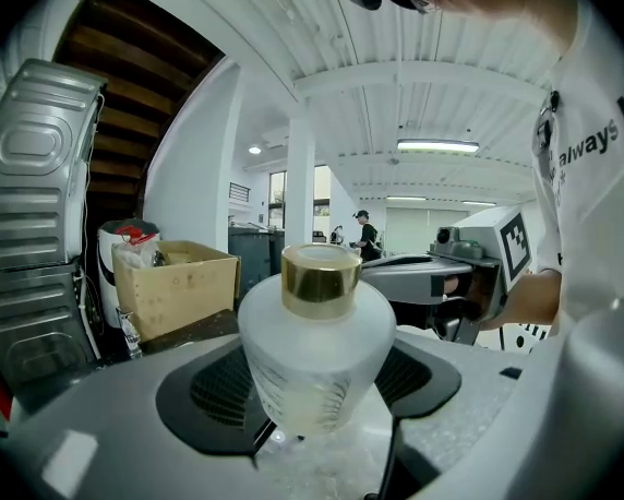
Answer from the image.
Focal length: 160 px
> 50 inches: is the surface at (351, 144) farther than that from the camera?
a. Yes
b. No
a. Yes
> Work out how far the cardboard box at (180, 287) is from the camera's viewpoint.
a. 108.4 inches
b. 37.7 inches
c. 22.3 inches
d. 64.0 inches
c. 22.3 inches
> Report the point-to-point distance between the gold cap at (322, 281) and the surface at (190, 218).
a. 104.7 inches
b. 55.7 inches
b. 55.7 inches
> I'd like to know which is nearer the camera: the surface at (198, 243) or the gold cap at (322, 281).
a. the gold cap at (322, 281)
b. the surface at (198, 243)
a. the gold cap at (322, 281)
> The surface at (212, 280) closer than the frosted bottle at (314, 348)?
a. Yes
b. No
b. No
> In the actual world, the cardboard box at (180, 287) is how far from the surface at (212, 280)?
a. 6.4 inches
b. 3.2 inches
c. 12.5 inches
a. 6.4 inches
